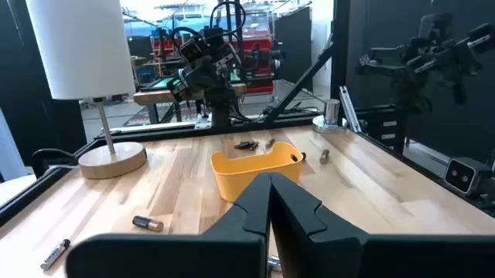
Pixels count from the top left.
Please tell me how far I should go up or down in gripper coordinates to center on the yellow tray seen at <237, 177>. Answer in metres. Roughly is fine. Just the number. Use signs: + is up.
-0.13
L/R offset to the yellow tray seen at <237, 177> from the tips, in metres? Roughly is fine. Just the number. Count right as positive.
-0.03
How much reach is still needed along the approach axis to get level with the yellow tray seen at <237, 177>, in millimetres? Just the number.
246
